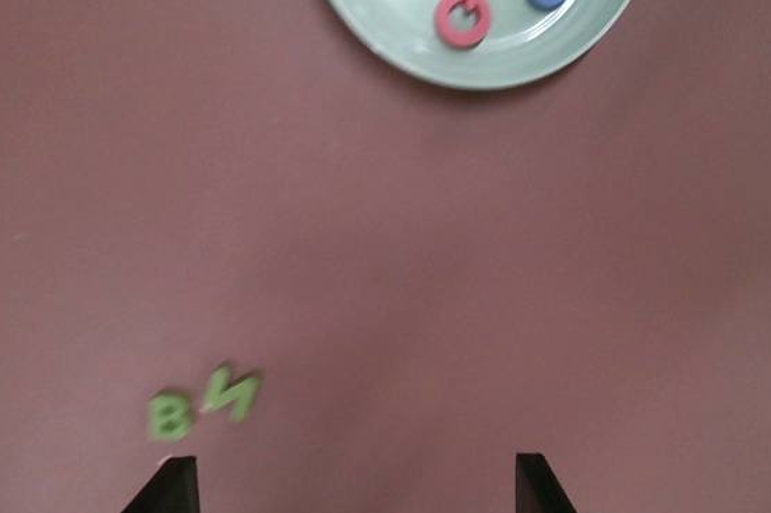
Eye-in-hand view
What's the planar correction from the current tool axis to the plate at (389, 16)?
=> Right: 11 mm, up: 187 mm
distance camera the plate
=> Around 310 mm
